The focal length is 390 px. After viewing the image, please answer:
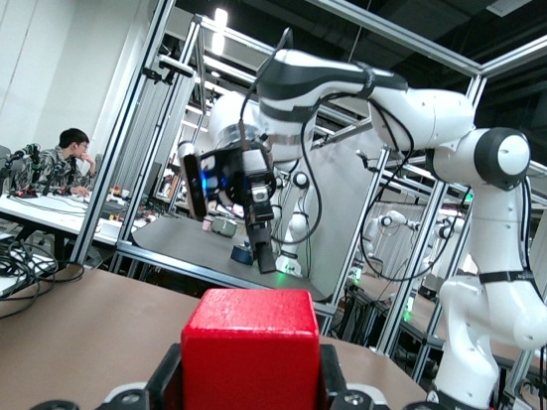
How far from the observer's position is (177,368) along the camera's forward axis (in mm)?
137

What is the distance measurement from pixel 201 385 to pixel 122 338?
881mm

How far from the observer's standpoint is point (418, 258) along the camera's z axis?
1.61 meters

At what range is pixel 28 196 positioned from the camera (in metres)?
2.39

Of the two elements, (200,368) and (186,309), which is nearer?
(200,368)

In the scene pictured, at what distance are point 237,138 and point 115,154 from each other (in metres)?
0.86

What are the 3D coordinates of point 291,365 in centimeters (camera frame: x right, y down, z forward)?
(0.6, 5.6, 13.3)

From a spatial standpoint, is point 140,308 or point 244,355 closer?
point 244,355

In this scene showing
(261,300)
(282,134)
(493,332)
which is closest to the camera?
(261,300)

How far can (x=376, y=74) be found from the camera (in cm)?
60.9

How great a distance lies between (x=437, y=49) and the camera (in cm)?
142.3

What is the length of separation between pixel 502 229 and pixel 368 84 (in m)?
0.39

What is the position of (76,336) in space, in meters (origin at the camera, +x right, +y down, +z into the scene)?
(-0.436, 0.291, 0.841)

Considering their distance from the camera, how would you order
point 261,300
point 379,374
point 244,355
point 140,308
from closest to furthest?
1. point 244,355
2. point 261,300
3. point 140,308
4. point 379,374

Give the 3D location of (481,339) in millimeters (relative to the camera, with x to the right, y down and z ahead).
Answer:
(457, 293, 823)

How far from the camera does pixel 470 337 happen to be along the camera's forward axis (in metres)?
0.82

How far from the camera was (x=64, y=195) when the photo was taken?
114.30 inches

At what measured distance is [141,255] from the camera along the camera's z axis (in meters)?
1.93

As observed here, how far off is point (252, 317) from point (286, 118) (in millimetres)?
489

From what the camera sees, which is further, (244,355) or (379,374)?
(379,374)

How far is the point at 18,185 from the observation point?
7.477ft

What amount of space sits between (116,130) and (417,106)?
3.300ft

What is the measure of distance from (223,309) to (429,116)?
0.60 m
